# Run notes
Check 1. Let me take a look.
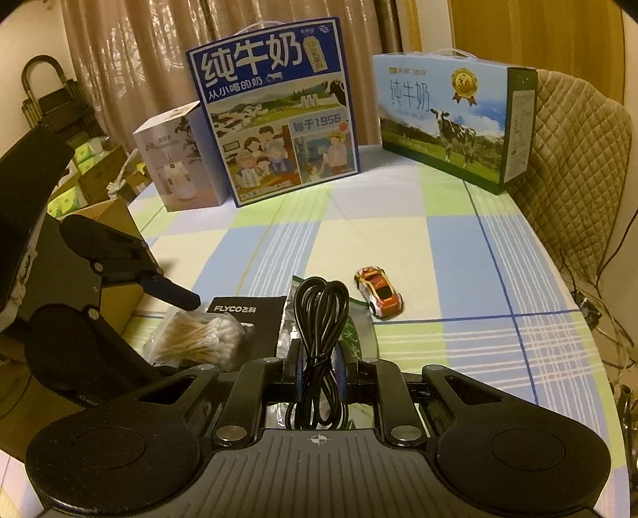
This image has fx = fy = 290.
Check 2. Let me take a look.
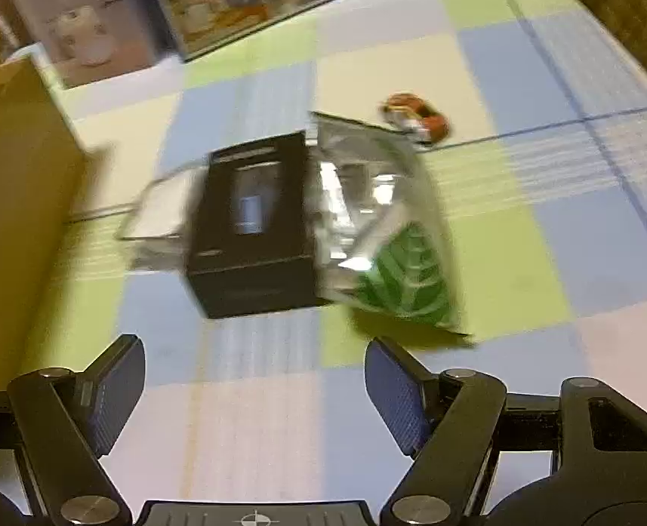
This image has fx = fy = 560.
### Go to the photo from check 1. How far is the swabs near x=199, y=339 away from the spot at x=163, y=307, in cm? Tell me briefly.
That's roughly 16.8 cm.

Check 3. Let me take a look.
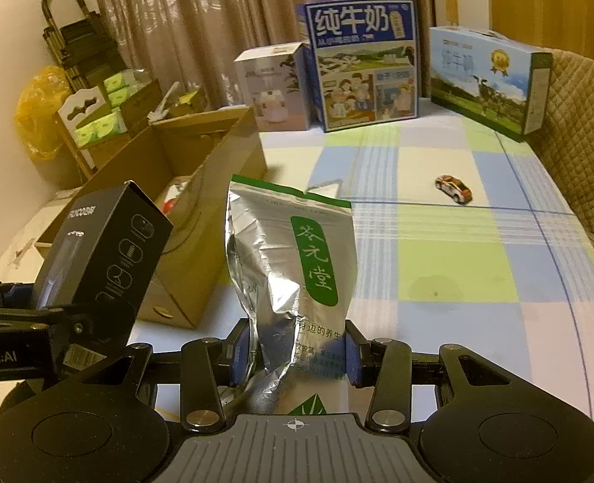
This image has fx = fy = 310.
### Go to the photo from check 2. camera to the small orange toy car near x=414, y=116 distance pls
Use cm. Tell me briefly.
That's 42.7 cm.

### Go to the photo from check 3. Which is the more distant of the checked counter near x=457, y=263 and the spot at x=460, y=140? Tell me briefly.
It's the spot at x=460, y=140.

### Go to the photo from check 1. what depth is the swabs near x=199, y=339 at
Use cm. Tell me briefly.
21.3 cm from the camera.

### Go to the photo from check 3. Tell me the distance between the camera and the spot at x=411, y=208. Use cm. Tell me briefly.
The spot at x=411, y=208 sits about 43.9 cm away.

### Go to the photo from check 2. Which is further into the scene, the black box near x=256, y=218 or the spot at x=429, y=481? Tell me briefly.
Farther: the black box near x=256, y=218

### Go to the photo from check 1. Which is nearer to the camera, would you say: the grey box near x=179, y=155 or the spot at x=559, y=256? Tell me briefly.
The grey box near x=179, y=155 is nearer the lens.

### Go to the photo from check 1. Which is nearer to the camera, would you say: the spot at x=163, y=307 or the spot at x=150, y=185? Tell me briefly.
The spot at x=163, y=307.

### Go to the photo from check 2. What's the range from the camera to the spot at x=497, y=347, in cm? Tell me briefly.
The camera is 30.7 cm from the spot at x=497, y=347.

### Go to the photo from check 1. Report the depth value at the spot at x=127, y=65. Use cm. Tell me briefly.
Estimated at 110.8 cm.

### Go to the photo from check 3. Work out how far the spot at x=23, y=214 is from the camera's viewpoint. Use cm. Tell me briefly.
The depth is 123.6 cm.

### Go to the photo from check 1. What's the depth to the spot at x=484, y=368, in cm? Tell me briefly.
21.8 cm.

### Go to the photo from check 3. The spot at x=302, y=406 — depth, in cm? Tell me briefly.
The spot at x=302, y=406 sits about 10.6 cm away.

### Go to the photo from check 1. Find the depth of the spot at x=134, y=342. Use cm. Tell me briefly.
Roughly 30.8 cm from the viewpoint.

